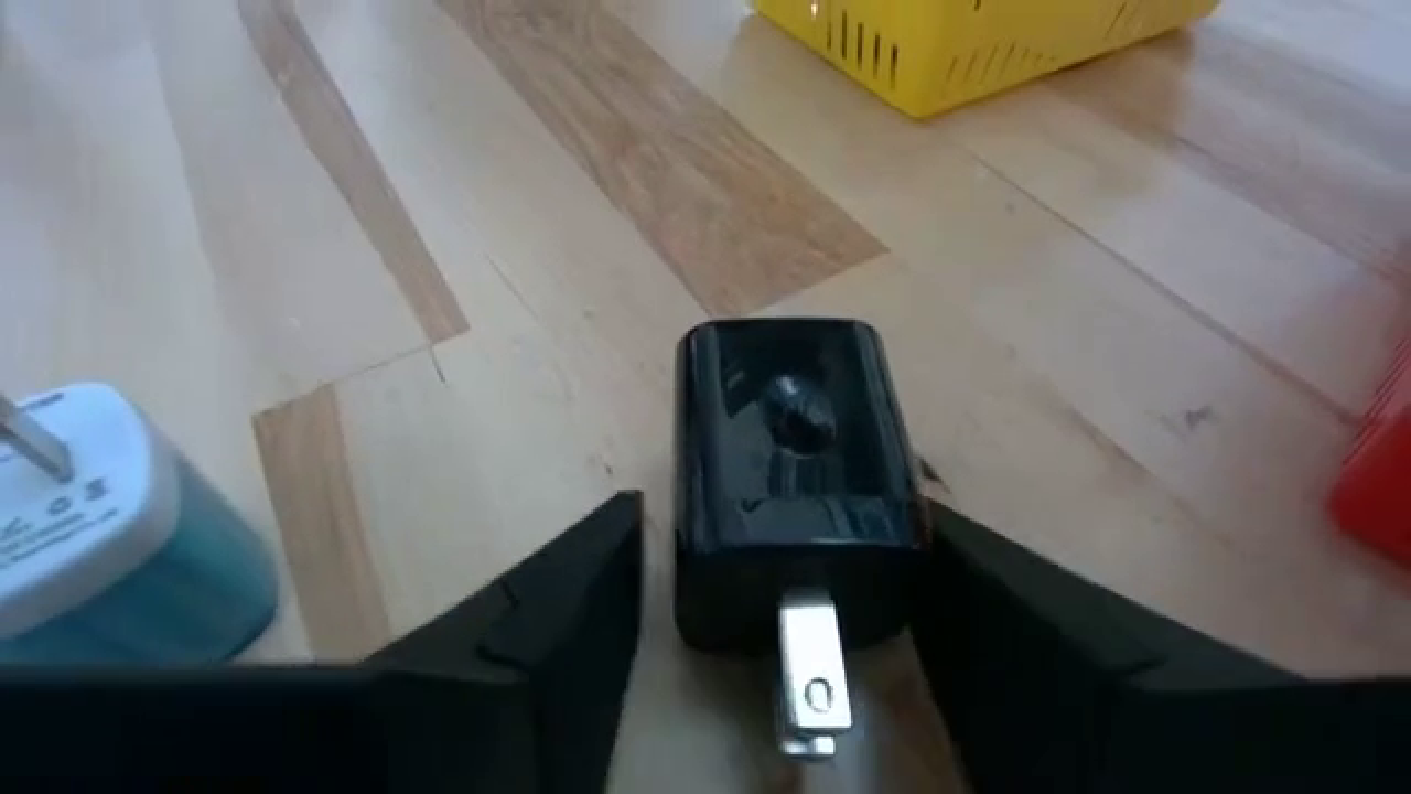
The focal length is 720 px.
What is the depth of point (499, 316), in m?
0.148
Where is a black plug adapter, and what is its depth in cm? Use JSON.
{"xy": [801, 508], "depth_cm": 8.4}
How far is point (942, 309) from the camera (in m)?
0.149
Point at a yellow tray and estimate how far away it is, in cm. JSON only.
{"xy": [938, 54], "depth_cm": 17.6}
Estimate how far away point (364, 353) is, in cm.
14.1
